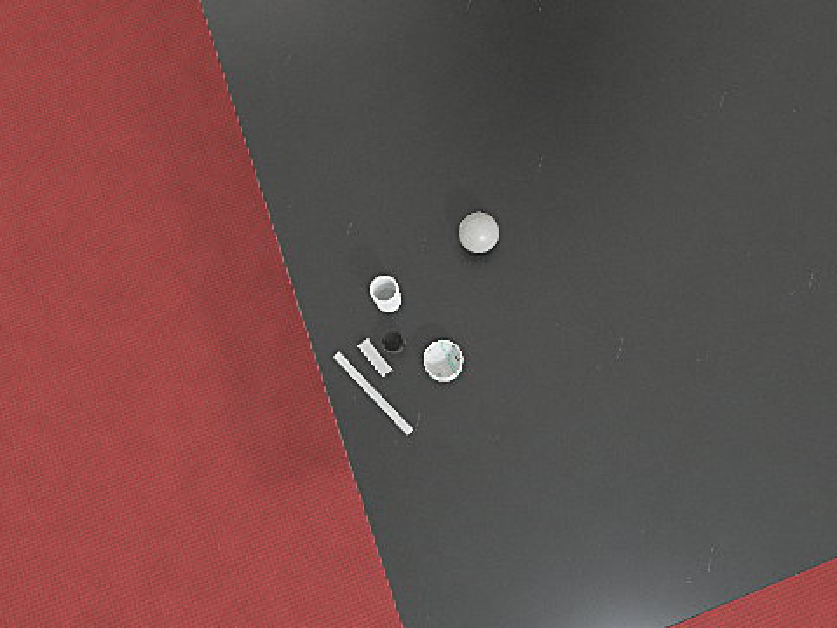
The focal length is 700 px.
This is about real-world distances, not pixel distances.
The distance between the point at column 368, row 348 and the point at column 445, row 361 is 11 centimeters.
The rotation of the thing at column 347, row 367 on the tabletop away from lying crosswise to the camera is 47 degrees.
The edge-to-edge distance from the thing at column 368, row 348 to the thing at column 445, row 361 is 4 centimeters.
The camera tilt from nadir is 14 degrees.
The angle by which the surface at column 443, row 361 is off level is 0 degrees.
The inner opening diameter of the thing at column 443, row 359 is 5 centimeters.
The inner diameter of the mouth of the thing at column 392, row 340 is 3 centimeters.
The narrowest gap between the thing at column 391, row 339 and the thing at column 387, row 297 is 3 centimeters.
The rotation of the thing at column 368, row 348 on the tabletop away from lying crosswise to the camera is 52 degrees.
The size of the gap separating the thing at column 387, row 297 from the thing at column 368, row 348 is 5 centimeters.
